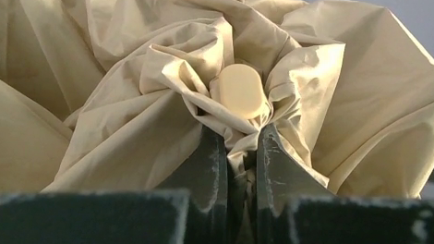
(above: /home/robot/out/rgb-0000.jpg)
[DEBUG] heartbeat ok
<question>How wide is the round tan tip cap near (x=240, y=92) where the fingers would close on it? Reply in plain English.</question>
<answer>Close to 21mm.</answer>
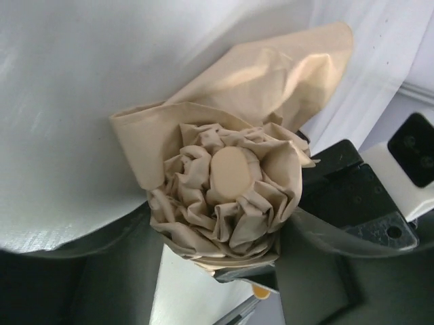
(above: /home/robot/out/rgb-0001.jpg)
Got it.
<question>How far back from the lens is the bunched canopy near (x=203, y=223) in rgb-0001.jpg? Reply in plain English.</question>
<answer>Estimated at 98mm.</answer>
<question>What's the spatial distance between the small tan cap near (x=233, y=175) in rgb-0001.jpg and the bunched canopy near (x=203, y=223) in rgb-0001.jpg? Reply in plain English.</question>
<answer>Looks like 21mm.</answer>
